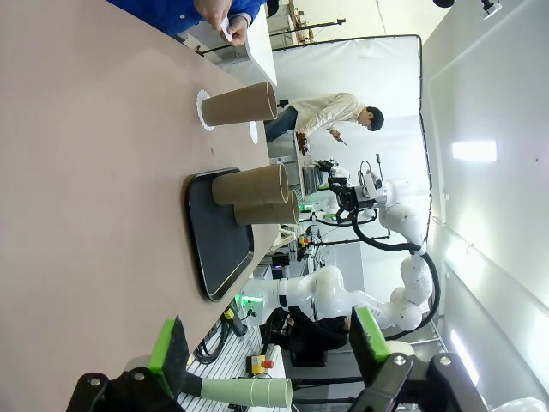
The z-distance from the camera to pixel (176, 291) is 19.4 inches.
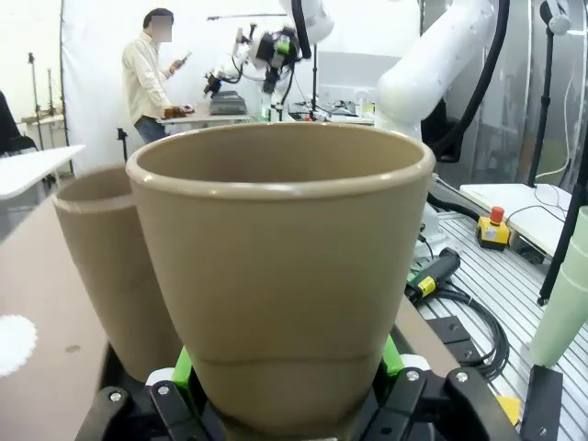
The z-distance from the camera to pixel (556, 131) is 77.1 inches.
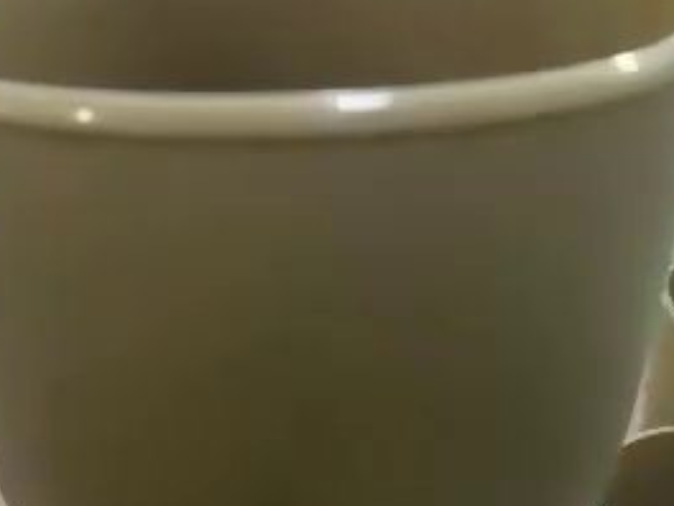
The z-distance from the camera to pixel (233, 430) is 2.5 inches.
